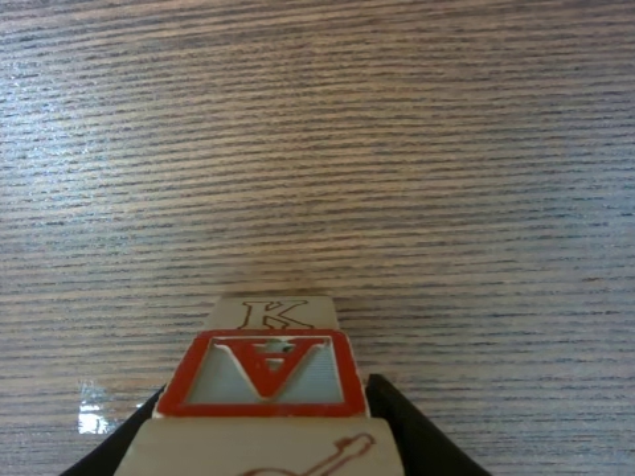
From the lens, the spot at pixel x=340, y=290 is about 4.6 inches away.
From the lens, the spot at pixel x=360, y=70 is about 4.1 inches away.
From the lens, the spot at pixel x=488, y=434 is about 5.0 inches away.
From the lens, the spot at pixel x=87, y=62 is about 4.0 inches away.
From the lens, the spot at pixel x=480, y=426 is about 4.9 inches away.
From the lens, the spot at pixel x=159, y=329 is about 4.6 inches away.
